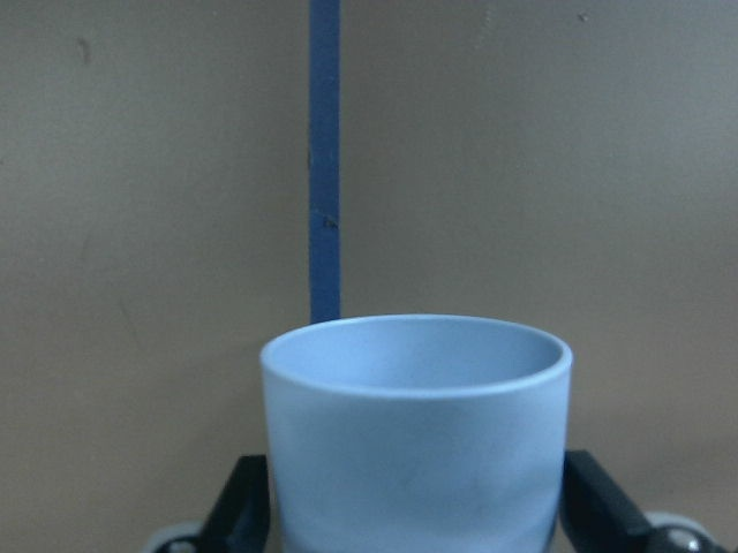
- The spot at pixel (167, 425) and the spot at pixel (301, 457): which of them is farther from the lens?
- The spot at pixel (167, 425).
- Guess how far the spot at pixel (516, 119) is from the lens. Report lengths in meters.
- Roughly 0.187 m.
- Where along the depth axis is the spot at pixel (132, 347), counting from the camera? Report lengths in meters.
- Roughly 0.166 m.
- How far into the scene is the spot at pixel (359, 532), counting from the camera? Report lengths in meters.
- Roughly 0.119 m.
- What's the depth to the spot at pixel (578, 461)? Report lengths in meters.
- Roughly 0.139 m.
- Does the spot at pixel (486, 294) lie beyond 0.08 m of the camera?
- Yes.
